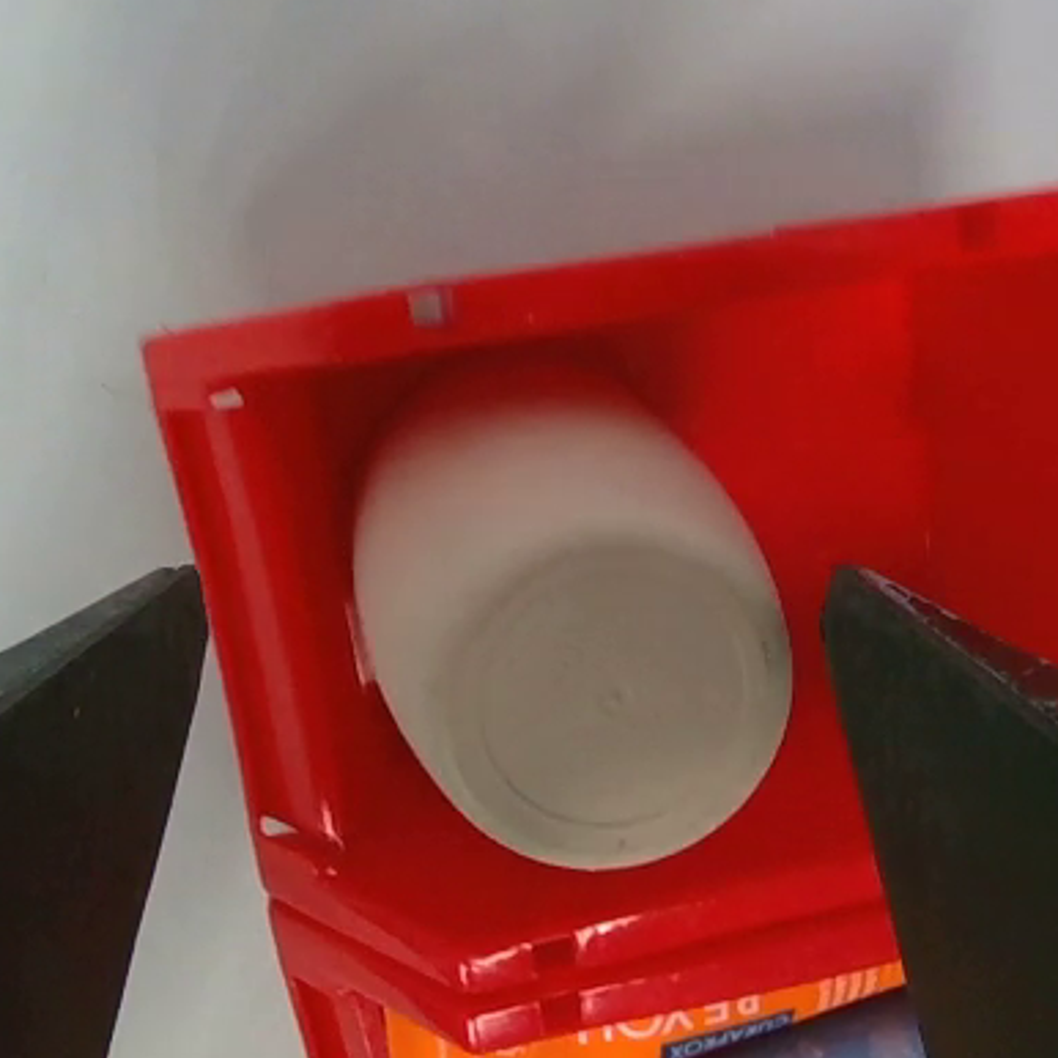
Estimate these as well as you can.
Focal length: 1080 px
How wide is the beige cup, for grasping purposes?
Answer: The span of the beige cup from edge to edge is 0.057m.
I want to know how far the beige cup is from the camera.
Answer: The beige cup appears at a camera distance of 0.142m.
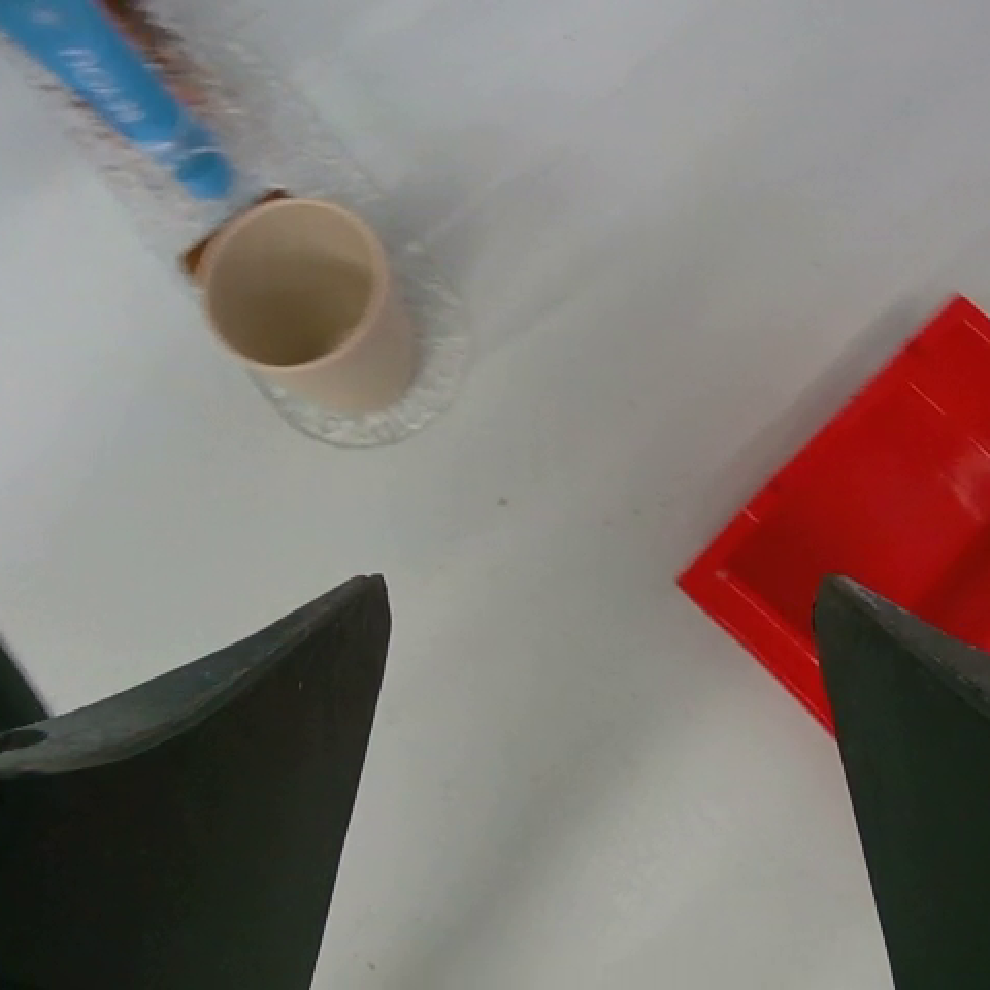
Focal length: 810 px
How wide is the cup, for grasping purposes?
Answer: The span of the cup from edge to edge is 0.078m.
I want to know how far the toothbrush is from the camera.
Answer: The toothbrush appears at a camera distance of 0.329m.
